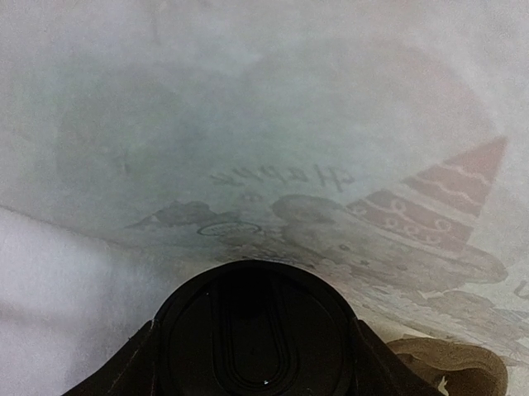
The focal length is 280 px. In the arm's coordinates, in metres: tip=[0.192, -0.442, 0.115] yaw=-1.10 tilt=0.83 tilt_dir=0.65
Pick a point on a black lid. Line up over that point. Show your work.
Black lid: pixel (252, 327)
Going straight down, the gripper lands at: (256, 338)
Error right in the image ≈ 0.000 m
Error up in the image ≈ 0.004 m
Image right, in the arm's axes = (cos(yaw), sin(yaw)) = (cos(-1.10), sin(-1.10)) = (0.454, -0.891)
Image up, in the arm's axes = (-sin(yaw), cos(yaw)) = (0.891, 0.454)
Move = error right × image right + error up × image up = 0.000 × (0.454, -0.891) + 0.004 × (0.891, 0.454) = (0.004, 0.002) m
Goal = tip + move = (0.192, -0.442) + (0.004, 0.002) = (0.196, -0.440) m
Length of the move = √(0.004² + 0.002²) = 0.004 m
Lined up to begin with (within 0.02 m)? 0.004 < 0.02, so yes
